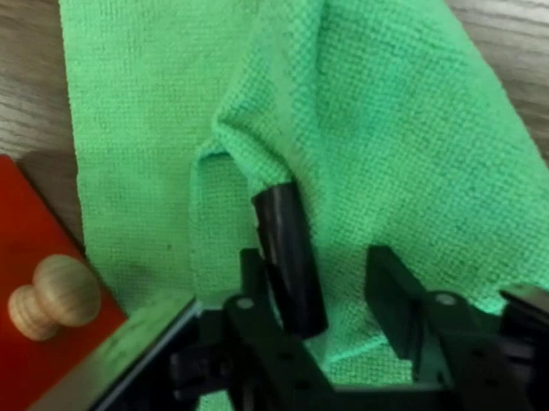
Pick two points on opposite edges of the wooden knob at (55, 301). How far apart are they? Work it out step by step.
Real size ≈ 2.1 cm
Edge pixels: (33, 272), (76, 327)
Apparent size = √((76 - 33)² + (327 - 272)²) = 70 px
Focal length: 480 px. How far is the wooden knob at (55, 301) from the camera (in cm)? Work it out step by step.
Distance = focal length · real size / apparent size = 480 · 2.1 / 70 = 14.4 cm
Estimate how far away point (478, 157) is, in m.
0.142
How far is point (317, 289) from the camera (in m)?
0.158
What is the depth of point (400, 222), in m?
0.157
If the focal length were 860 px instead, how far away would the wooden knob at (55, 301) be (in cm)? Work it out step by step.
Distance = focal length · real size / apparent size = 860 · 2.1 / 70 = 25.8 cm
